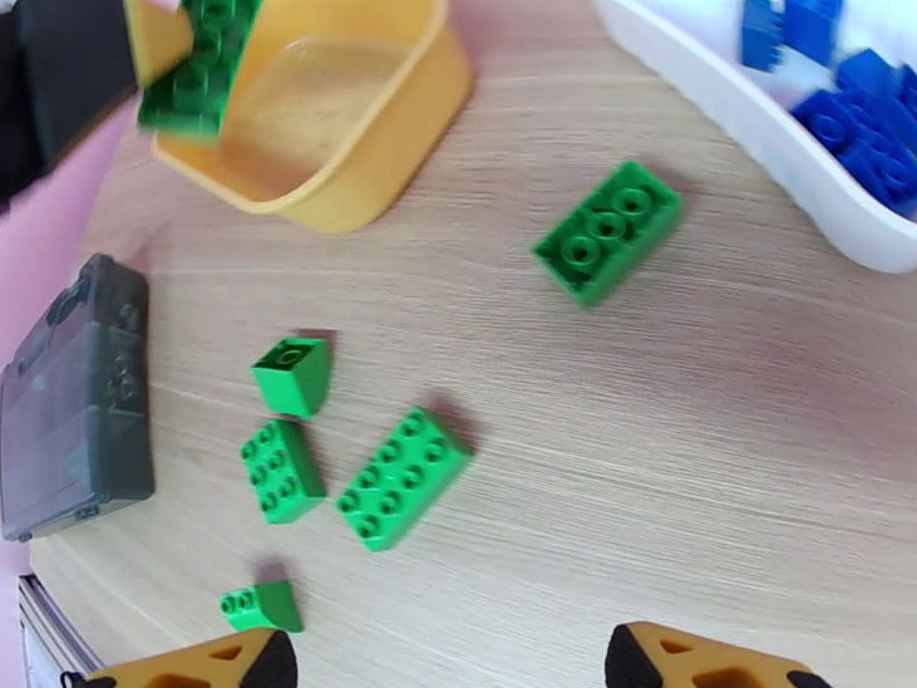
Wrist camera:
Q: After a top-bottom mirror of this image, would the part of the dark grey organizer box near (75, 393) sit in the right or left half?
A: Left.
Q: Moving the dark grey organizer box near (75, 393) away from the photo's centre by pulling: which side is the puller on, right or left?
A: Left.
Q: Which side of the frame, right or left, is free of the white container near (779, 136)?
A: Left.
